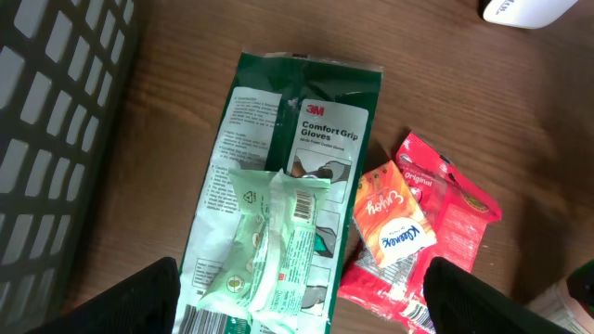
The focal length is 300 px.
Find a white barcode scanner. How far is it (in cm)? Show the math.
Location: (531, 14)
Edges: (484, 14), (561, 14)
Size in pixels = 561 - 484 = 77 px
Physical size: about 8.0 cm
Distance = focal length * physical size / size in pixels = 300 * 8.0 / 77 = 31.2 cm
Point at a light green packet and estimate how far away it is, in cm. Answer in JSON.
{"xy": [256, 290], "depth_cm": 21.6}
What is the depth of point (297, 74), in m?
0.28
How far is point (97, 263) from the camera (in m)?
0.25
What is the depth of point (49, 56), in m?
0.17
